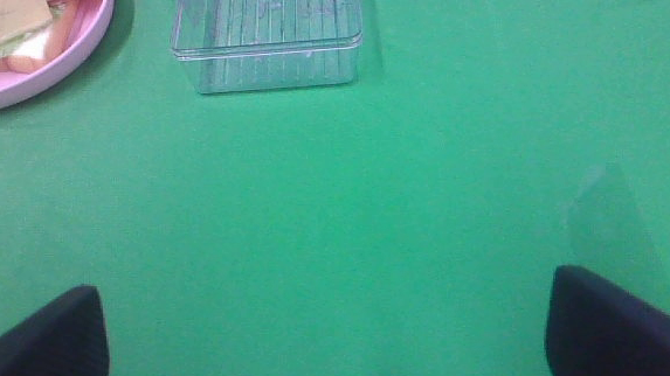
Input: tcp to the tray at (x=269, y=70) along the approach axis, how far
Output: 12.5 in
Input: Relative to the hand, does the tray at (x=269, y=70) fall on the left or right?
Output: left
